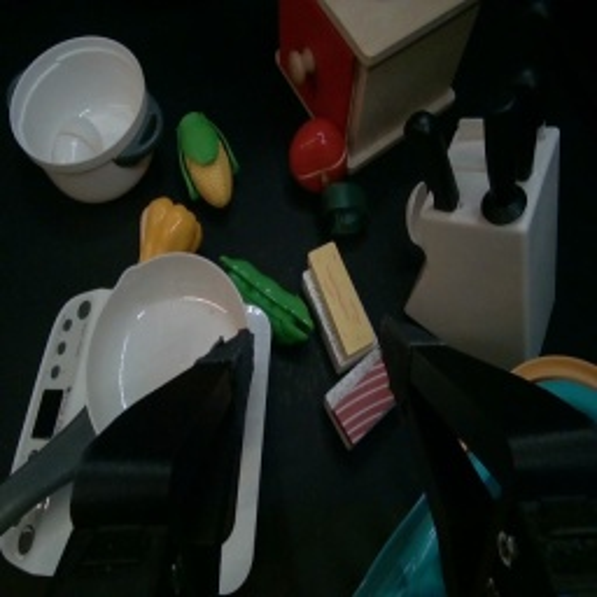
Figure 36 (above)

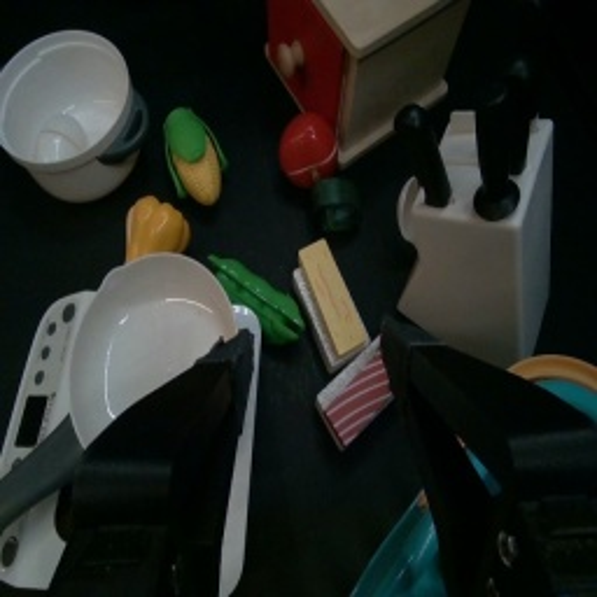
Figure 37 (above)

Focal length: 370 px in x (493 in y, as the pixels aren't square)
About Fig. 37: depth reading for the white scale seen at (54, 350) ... 277 millimetres
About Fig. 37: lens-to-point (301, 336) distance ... 307 millimetres
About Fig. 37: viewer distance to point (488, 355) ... 281 millimetres
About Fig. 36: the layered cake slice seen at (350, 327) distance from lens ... 290 millimetres
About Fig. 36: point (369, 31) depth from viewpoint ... 285 millimetres
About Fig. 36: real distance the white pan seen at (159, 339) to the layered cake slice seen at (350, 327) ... 145 millimetres
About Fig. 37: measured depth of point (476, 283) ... 241 millimetres
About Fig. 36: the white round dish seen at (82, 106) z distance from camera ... 361 millimetres
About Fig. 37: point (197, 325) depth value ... 265 millimetres
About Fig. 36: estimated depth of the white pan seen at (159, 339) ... 267 millimetres
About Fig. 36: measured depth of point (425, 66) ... 337 millimetres
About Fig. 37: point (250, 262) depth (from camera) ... 328 millimetres
